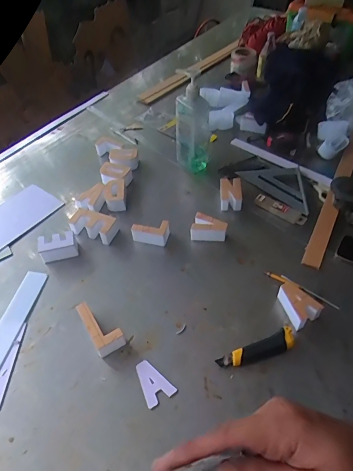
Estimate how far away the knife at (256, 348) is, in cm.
67.5
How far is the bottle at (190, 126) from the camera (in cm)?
98.6
